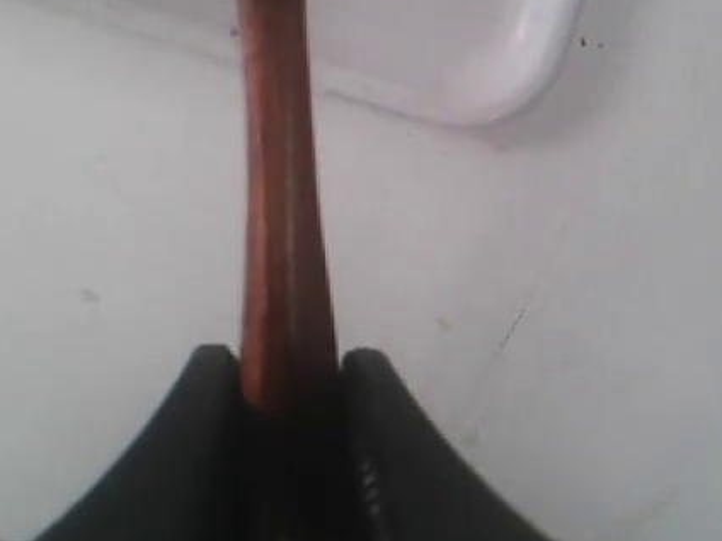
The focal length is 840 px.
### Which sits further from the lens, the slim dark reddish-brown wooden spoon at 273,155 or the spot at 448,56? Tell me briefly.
the spot at 448,56

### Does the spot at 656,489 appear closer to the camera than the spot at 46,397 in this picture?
no

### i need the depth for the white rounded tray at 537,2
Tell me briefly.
About 10 in from the camera.

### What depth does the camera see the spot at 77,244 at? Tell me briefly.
10 in.

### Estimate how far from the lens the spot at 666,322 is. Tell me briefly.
Depth: 11 in.

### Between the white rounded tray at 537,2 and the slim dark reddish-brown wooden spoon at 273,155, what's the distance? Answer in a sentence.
It comes to 7 in.

